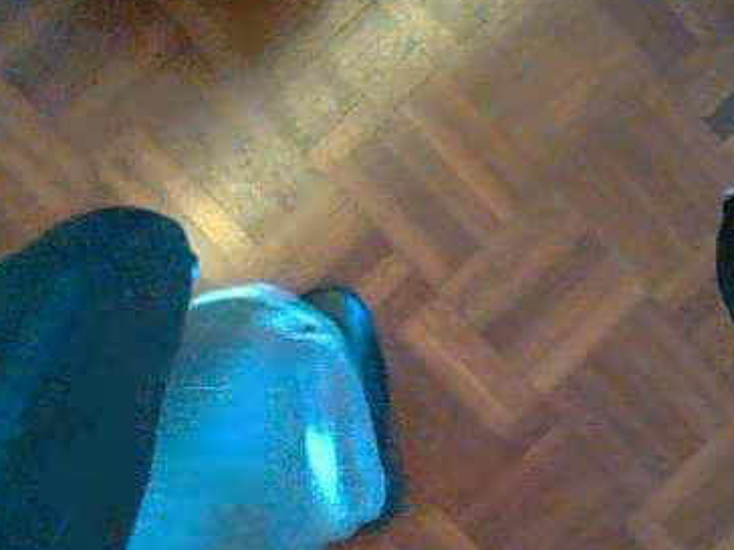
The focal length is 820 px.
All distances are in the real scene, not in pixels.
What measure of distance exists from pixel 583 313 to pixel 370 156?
211 millimetres

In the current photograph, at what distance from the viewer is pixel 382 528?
2.184 feet

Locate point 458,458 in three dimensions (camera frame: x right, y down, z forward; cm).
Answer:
(7.5, 15.1, 65.6)

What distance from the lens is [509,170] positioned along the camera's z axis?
64.5 cm

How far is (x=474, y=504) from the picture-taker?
0.656 meters

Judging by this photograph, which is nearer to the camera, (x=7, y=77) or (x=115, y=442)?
(x=115, y=442)

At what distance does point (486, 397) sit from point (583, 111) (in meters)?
0.241

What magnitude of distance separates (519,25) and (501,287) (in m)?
0.205

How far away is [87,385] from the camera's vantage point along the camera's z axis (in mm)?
72

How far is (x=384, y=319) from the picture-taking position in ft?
2.149

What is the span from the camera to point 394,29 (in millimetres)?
646

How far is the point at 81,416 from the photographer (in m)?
0.070

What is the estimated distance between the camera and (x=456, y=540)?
0.659 m

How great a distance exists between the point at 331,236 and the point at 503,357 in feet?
0.550

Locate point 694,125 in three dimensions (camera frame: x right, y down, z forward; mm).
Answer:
(263, -120, 638)

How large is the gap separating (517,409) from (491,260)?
12.4cm

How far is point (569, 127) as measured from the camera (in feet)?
2.106

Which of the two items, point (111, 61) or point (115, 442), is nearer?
point (115, 442)

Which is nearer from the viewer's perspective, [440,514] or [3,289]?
[3,289]

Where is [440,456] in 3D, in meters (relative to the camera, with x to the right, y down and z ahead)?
(0.060, 0.149, 0.657)

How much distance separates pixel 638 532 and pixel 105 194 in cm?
50.8
